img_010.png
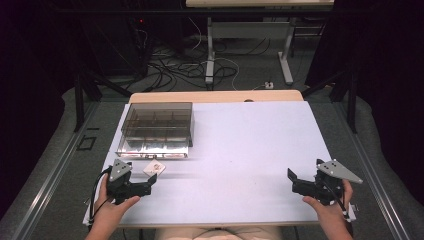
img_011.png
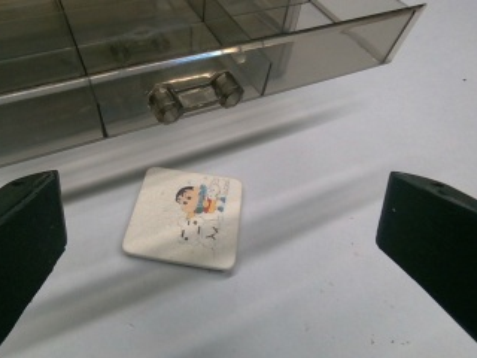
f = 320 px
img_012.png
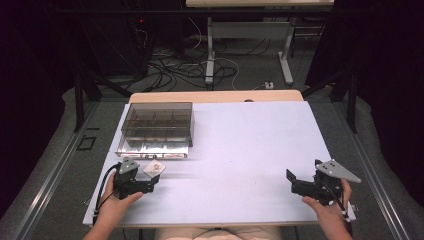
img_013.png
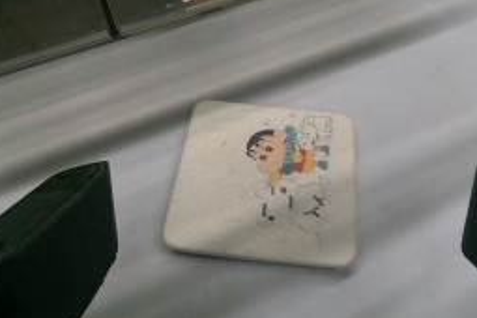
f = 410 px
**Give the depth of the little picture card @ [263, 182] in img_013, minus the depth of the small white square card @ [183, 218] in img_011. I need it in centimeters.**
-4.3 cm

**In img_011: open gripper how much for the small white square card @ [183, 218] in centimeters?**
Approximately 5.9 cm

